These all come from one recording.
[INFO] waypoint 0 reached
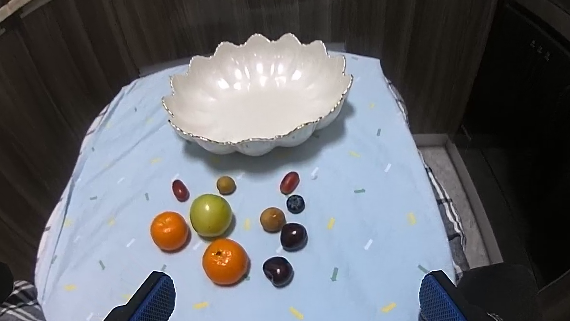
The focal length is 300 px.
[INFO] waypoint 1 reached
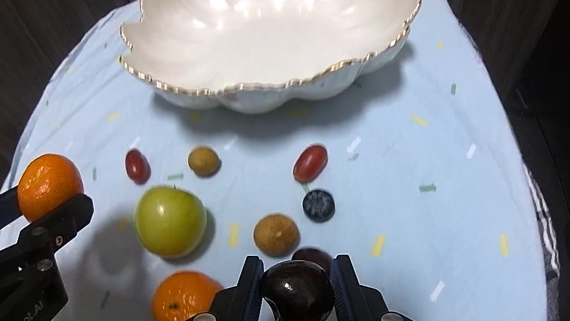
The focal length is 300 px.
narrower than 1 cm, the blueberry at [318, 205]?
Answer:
no
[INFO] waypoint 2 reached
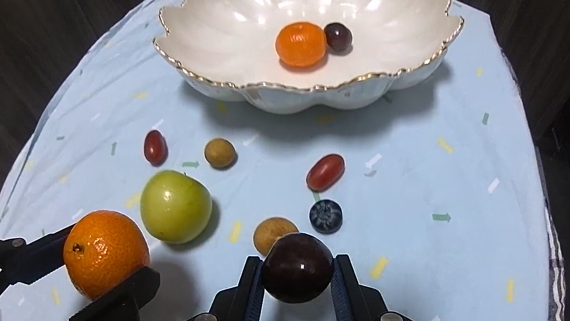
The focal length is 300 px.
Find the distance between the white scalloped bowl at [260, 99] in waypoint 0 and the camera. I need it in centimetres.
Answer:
approximately 49.4 cm
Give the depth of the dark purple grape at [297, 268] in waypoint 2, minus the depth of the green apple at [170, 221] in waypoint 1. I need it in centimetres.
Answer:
-5.9 cm
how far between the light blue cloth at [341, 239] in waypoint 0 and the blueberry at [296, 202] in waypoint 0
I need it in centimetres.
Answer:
approximately 6.8 cm
